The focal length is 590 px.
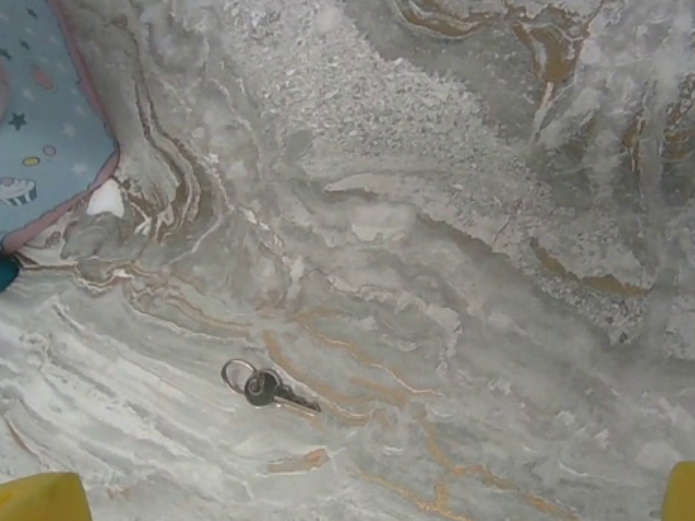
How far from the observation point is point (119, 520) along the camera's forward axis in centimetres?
23.3

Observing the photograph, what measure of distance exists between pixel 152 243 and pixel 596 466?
7.56 inches

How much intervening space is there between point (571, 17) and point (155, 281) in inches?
7.55

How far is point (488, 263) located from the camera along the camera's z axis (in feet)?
0.653

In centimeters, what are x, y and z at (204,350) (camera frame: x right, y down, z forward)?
(-5.6, 3.6, 23.4)

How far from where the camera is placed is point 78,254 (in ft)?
0.885

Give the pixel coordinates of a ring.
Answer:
(239, 376)

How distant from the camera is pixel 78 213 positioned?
0.901 feet

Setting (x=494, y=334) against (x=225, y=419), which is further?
(x=225, y=419)

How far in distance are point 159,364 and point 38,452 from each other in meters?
0.072

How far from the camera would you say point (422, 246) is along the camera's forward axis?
209 mm

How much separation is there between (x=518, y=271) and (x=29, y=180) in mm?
200

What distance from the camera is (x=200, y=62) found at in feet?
0.869

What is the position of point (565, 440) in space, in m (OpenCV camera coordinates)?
(0.068, 0.056, 0.178)

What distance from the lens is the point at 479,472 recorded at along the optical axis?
0.608ft

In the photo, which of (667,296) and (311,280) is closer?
(667,296)

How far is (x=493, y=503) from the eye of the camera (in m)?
0.182

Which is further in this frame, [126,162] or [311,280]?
[126,162]
